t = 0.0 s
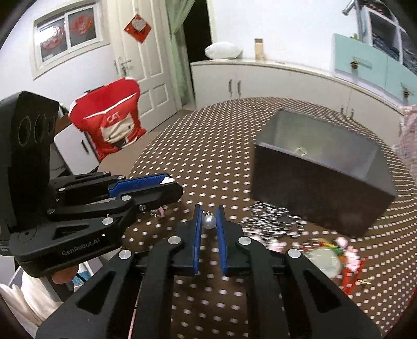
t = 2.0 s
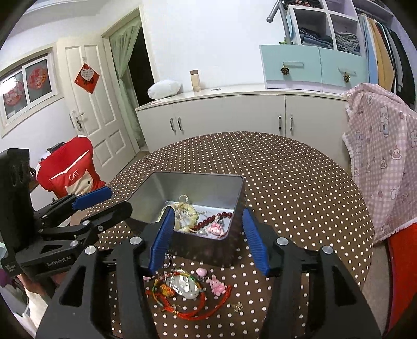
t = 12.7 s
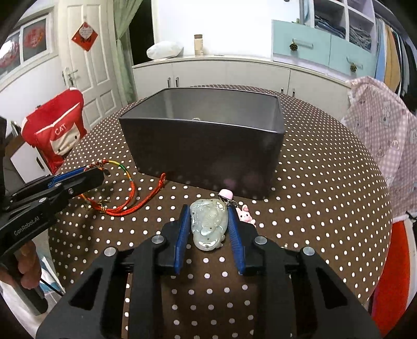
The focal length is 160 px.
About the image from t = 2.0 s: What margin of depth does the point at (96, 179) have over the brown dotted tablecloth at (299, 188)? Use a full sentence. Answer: The distance from the camera to the point at (96, 179) minus the distance to the brown dotted tablecloth at (299, 188) comes out to 24.5 inches.
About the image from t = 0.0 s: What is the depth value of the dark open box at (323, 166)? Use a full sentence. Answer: The z-distance from the camera to the dark open box at (323, 166) is 3.7 inches.
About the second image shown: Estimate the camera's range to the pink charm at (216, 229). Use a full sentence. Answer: The estimated depth of the pink charm at (216, 229) from the camera is 8.2 inches.
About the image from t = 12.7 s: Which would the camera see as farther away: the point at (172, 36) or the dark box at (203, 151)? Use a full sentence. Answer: In terms of distance to the camera, between the point at (172, 36) and the dark box at (203, 151) the larger belongs to the point at (172, 36).
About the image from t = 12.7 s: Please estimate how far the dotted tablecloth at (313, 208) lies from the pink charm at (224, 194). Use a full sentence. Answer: In the real scene, the dotted tablecloth at (313, 208) and the pink charm at (224, 194) are separated by 3.4 inches, point to point.
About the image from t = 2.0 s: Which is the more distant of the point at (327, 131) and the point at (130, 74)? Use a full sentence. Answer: Between the point at (327, 131) and the point at (130, 74), the greater distance from the camera belongs to the point at (130, 74).
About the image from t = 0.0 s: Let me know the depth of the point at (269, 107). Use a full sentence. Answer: From the lens, the point at (269, 107) is about 13.7 inches away.
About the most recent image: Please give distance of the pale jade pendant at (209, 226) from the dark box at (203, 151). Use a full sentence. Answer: The 3D distance between the pale jade pendant at (209, 226) and the dark box at (203, 151) comes to 2.2 inches.
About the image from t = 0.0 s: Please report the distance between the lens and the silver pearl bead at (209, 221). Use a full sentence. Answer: Judging by eye, the silver pearl bead at (209, 221) is 4.9 inches from the camera.
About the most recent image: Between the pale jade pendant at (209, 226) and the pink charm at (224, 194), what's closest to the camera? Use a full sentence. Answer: The nearer to the camera, of the pale jade pendant at (209, 226) and the pink charm at (224, 194), is the pale jade pendant.
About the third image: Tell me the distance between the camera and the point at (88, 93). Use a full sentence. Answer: The image puts the point at (88, 93) at a depth of 51.1 inches.
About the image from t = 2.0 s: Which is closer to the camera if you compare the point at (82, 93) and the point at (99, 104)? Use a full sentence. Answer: Measured from the camera, the closer of the point at (82, 93) and the point at (99, 104) is the point at (82, 93).
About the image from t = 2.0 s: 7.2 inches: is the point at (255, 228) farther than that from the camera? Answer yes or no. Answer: no
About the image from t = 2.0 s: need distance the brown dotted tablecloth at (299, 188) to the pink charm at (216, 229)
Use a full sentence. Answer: The vector from the brown dotted tablecloth at (299, 188) to the pink charm at (216, 229) has a length of 6.3 inches.
